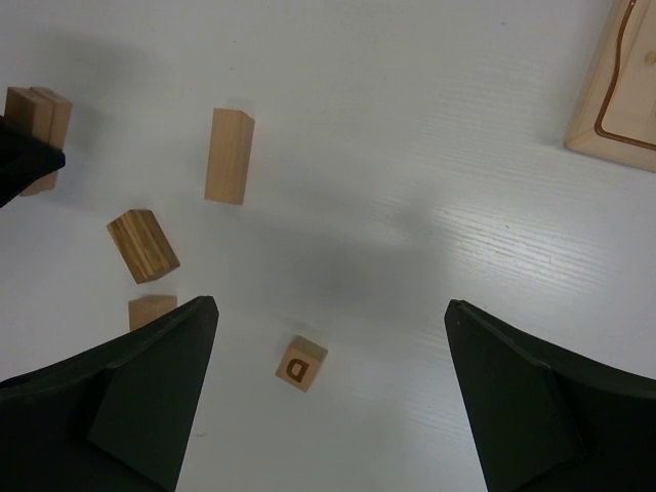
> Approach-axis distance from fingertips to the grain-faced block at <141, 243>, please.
The grain-faced block at <141, 243> is 15.1 cm ahead.
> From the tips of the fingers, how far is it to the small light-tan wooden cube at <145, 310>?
It measures 26.2 cm.
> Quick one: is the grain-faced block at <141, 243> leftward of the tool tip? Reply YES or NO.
YES
